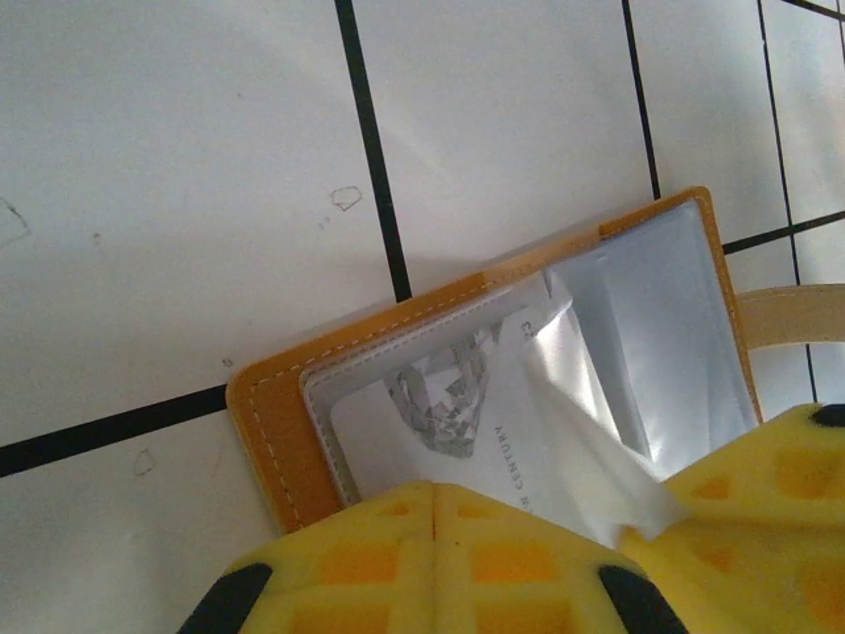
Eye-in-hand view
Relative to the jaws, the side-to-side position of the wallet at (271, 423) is 3 cm to the left.
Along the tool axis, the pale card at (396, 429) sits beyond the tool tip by 1 cm.
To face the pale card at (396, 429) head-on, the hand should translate 1 cm to the left and 1 cm up.
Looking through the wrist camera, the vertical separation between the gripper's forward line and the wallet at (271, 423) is 2 cm up.
